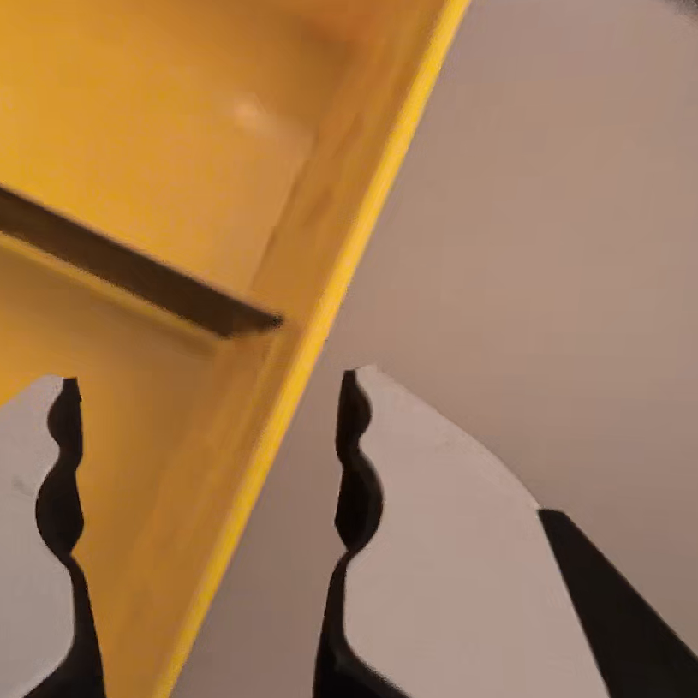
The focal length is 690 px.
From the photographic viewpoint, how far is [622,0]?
1.124 ft

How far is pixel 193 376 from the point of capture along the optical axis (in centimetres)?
26.9

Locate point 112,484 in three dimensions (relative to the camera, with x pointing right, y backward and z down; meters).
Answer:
(-0.094, -0.255, 0.054)

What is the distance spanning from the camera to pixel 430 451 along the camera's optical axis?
0.108 metres

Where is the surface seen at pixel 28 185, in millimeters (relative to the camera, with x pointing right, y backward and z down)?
(-126, -257, -63)

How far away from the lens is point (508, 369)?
0.313 metres

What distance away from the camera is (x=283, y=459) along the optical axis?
0.915 ft

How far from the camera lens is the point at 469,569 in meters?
0.086

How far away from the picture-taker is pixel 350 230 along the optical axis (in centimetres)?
19.0

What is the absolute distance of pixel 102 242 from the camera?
0.198m

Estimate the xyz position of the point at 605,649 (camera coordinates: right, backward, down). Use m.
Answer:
(0.026, -0.078, 0.033)

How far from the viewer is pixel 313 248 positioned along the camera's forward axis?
21.9 cm
